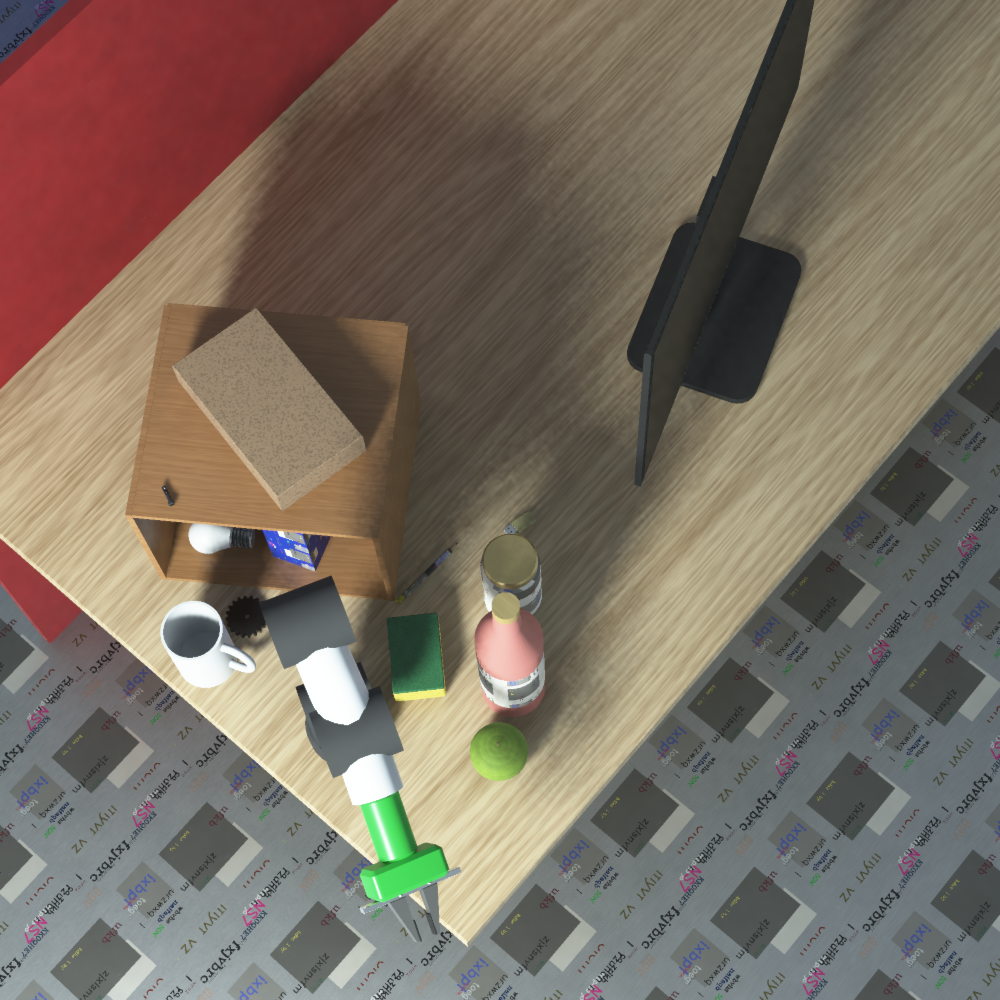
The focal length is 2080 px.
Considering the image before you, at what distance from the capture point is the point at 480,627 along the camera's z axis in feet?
7.462

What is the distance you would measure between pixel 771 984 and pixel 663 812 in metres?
0.295

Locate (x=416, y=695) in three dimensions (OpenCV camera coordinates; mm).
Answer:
(-98, 229, 2439)

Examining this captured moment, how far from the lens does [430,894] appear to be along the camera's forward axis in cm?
217.1

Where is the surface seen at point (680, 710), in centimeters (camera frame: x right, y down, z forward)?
(27.6, 32.2, 317.8)

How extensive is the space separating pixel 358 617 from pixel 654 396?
0.486 metres

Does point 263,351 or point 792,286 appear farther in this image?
point 792,286

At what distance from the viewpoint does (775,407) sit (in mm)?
2576

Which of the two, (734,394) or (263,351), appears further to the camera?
(734,394)

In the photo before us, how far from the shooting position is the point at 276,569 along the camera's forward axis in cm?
251.2

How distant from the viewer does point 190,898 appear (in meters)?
3.098

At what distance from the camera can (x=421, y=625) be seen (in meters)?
2.449

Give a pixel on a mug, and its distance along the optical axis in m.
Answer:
(202, 645), 2.484 m

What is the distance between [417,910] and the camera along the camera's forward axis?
3080mm

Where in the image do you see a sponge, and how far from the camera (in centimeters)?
(416,657), 243.5 centimeters

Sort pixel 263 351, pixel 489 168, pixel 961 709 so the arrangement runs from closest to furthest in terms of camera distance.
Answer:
pixel 263 351 → pixel 489 168 → pixel 961 709

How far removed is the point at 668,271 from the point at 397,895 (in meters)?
0.912

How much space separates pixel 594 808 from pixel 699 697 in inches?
9.32

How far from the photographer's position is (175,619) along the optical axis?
2.411m
